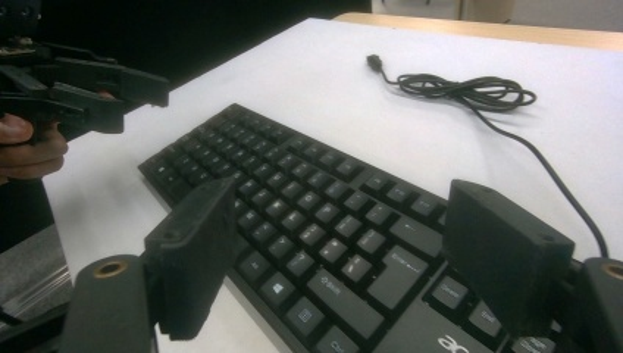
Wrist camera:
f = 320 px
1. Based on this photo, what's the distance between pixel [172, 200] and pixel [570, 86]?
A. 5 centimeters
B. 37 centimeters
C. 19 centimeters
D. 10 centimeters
B.
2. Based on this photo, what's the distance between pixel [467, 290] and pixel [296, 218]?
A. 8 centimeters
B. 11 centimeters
B.
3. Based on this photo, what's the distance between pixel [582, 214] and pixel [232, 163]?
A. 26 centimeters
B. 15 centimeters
A.
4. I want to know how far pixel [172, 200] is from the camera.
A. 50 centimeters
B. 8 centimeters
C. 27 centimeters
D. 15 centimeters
C.
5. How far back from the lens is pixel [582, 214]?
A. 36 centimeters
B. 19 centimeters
B.
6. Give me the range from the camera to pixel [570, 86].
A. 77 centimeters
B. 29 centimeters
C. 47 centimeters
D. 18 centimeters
B.
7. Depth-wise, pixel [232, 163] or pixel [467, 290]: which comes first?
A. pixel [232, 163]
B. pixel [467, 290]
B.
